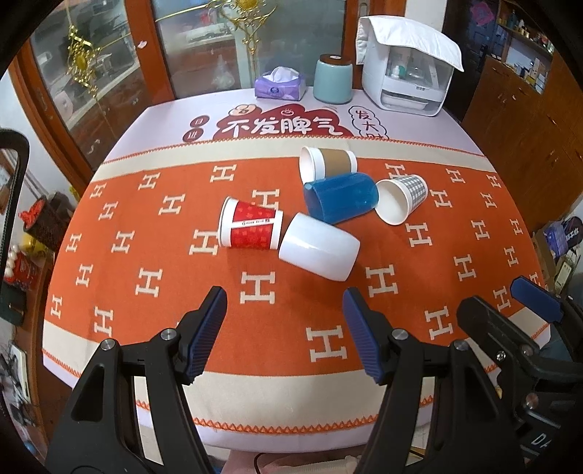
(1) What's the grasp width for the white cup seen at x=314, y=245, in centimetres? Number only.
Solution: 6.3
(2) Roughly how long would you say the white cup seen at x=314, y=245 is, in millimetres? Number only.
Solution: 93
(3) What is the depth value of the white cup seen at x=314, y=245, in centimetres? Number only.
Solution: 26.8
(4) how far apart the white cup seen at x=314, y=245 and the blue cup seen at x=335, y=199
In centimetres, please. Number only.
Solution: 8.0
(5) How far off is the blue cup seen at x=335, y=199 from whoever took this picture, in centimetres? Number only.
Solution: 30.7
